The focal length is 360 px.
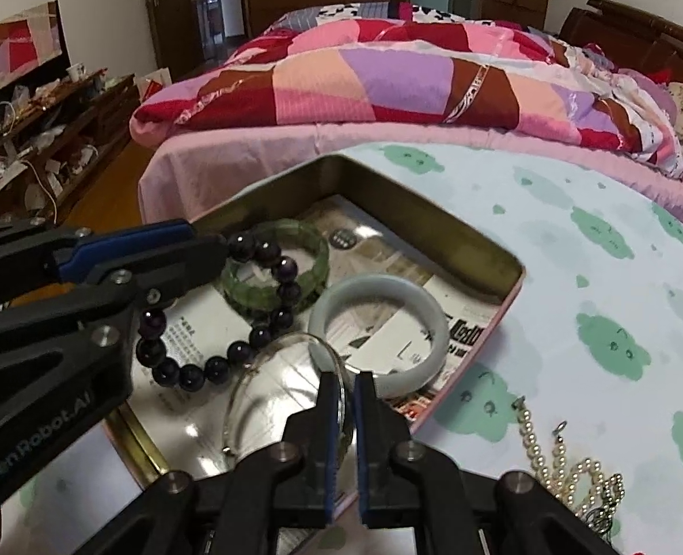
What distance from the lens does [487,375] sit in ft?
0.583

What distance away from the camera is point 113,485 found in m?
0.124

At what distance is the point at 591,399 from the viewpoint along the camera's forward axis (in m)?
0.160

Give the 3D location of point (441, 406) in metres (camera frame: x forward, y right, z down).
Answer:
(0.167, 0.051, 0.065)

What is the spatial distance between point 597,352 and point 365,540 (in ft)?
0.585

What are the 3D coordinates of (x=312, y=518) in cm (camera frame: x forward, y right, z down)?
(6.4, -0.6, 5.2)

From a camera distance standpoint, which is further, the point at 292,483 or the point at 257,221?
the point at 257,221

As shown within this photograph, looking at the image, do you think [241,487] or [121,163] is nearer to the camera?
[241,487]

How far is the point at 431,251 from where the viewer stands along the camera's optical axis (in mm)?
223

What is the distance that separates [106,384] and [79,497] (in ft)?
0.421

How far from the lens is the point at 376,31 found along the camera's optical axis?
2.740ft

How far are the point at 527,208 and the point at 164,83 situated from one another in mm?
3113

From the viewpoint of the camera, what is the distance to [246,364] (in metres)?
0.170

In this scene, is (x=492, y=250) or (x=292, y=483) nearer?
(x=292, y=483)

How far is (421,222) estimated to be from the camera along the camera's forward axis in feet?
0.706

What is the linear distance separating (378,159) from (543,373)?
0.226m

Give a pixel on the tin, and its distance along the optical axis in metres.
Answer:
[492, 251], 0.185 metres

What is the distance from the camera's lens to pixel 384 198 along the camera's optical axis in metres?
0.227

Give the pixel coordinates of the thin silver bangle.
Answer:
(258, 364)
